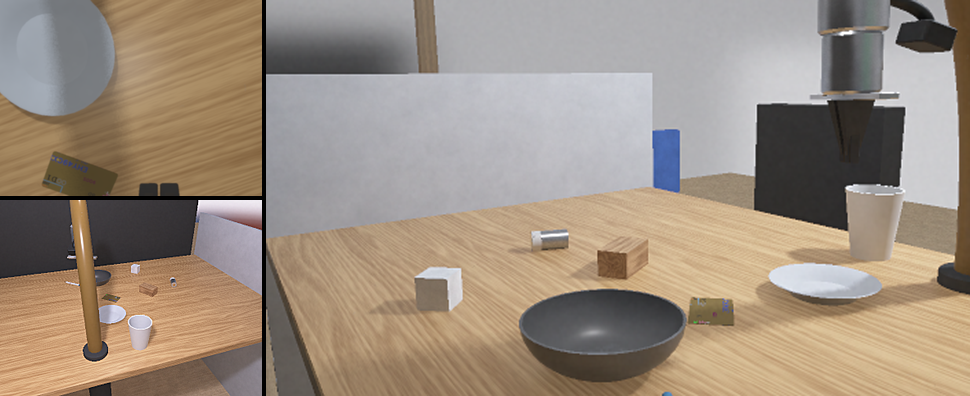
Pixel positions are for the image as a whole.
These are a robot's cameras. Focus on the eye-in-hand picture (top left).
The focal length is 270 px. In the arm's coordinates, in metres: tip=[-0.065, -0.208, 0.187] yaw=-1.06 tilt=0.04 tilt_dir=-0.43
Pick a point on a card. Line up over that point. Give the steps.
Card: pixel (77, 177)
Where the gripper would land: (152, 92)
Error right in the picture ~ -0.098 m
Error up in the picture ~ -0.109 m
Picture right, in the arm's axes = (cos(yaw), sin(yaw)) = (cos(-1.06), sin(-1.06)) = (0.489, -0.872)
Picture up, in the arm's axes = (-sin(yaw), cos(yaw)) = (0.872, 0.489)
Move = error right * picture right + error up * picture up = -0.098 * (0.489, -0.872) + (-0.109) * (0.872, 0.489) = (-0.143, 0.032) m
Goal = tip + move = (-0.065, -0.208) + (-0.143, 0.032) = (-0.208, -0.176) m
Length of the move = sqrt((-0.143)**2 + 0.032**2) = 0.147 m
Lined up before moving (within 0.02 m)? 0.147 >= 0.02, so no
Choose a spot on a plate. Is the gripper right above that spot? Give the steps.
Plate: pixel (47, 53)
Where the gripper would land: (152, 92)
Error right in the picture ~ -0.115 m
Error up in the picture ~ 0.048 m
Picture right, in the arm's axes = (cos(yaw), sin(yaw)) = (cos(-1.06), sin(-1.06)) = (0.489, -0.872)
Picture up, in the arm's axes = (-sin(yaw), cos(yaw)) = (0.872, 0.489)
Move = error right * picture right + error up * picture up = -0.115 * (0.489, -0.872) + 0.048 * (0.872, 0.489) = (-0.014, 0.124) m
Goal = tip + move = (-0.065, -0.208) + (-0.014, 0.124) = (-0.079, -0.084) m
Length of the move = sqrt((-0.014)**2 + 0.124**2) = 0.125 m
Lined up (within 0.02 m)? 0.125 >= 0.02, so no
